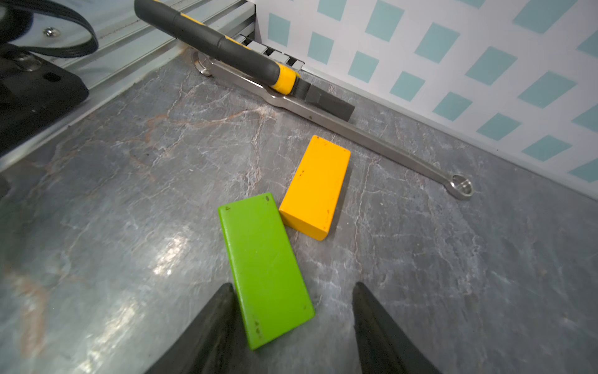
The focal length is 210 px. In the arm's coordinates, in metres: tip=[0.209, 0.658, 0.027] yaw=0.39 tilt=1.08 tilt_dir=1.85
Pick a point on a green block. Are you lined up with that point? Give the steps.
Green block: at (264, 268)
Where the gripper would land if it went straight down: (295, 300)
Offset right in the picture ≈ -0.015 m
Offset up in the picture ≈ 0.011 m
Picture right, in the arm's axes = (cos(yaw), sin(yaw)) = (cos(0.39), sin(0.39)) = (0.925, 0.380)
Picture up, in the arm's axes = (-sin(yaw), cos(yaw)) = (-0.380, 0.925)
Move = offset right × picture right + offset up × picture up = -0.015 × (0.925, 0.380) + 0.011 × (-0.380, 0.925) = (-0.018, 0.004) m
Target = tip + move = (0.209, 0.658) + (-0.018, 0.004) = (0.191, 0.662) m
Distance to move = √((-0.018)² + 0.004²) = 0.018 m
Lined up (within 0.02 m)? 0.018 < 0.02, so yes
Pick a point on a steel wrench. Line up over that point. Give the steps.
Steel wrench: at (371, 143)
Where the gripper would land if it went straight down: (295, 300)
Offset right in the picture ≈ 0.060 m
Offset up in the picture ≈ 0.105 m
Picture right, in the arm's axes = (cos(yaw), sin(yaw)) = (cos(0.39), sin(0.39)) = (0.925, 0.380)
Picture up, in the arm's axes = (-sin(yaw), cos(yaw)) = (-0.380, 0.925)
Move = offset right × picture right + offset up × picture up = 0.060 × (0.925, 0.380) + 0.105 × (-0.380, 0.925) = (0.016, 0.120) m
Target = tip + move = (0.209, 0.658) + (0.016, 0.120) = (0.225, 0.778) m
Distance to move = √(0.016² + 0.120²) = 0.121 m
Lined up before moving (within 0.02 m)? 0.121 ≥ 0.02, so no
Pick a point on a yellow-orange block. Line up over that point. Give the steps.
Yellow-orange block: at (315, 187)
Where the gripper would land if it went straight down: (295, 300)
Offset right in the picture ≈ 0.011 m
Offset up in the picture ≈ 0.056 m
Picture right, in the arm's axes = (cos(yaw), sin(yaw)) = (cos(0.39), sin(0.39)) = (0.925, 0.380)
Picture up, in the arm's axes = (-sin(yaw), cos(yaw)) = (-0.380, 0.925)
Move = offset right × picture right + offset up × picture up = 0.011 × (0.925, 0.380) + 0.056 × (-0.380, 0.925) = (-0.011, 0.056) m
Target = tip + move = (0.209, 0.658) + (-0.011, 0.056) = (0.198, 0.714) m
Distance to move = √((-0.011)² + 0.056²) = 0.057 m
Lined up before moving (within 0.02 m)? 0.057 ≥ 0.02, so no
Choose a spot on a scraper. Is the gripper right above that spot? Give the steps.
Scraper: at (226, 49)
Where the gripper would land if it went straight down: (295, 300)
Offset right in the picture ≈ -0.056 m
Offset up in the picture ≈ 0.144 m
Picture right, in the arm's axes = (cos(yaw), sin(yaw)) = (cos(0.39), sin(0.39)) = (0.925, 0.380)
Picture up, in the arm's axes = (-sin(yaw), cos(yaw)) = (-0.380, 0.925)
Move = offset right × picture right + offset up × picture up = -0.056 × (0.925, 0.380) + 0.144 × (-0.380, 0.925) = (-0.107, 0.112) m
Target = tip + move = (0.209, 0.658) + (-0.107, 0.112) = (0.102, 0.770) m
Distance to move = √((-0.107)² + 0.112²) = 0.155 m
Lined up (within 0.02 m)? 0.155 ≥ 0.02, so no
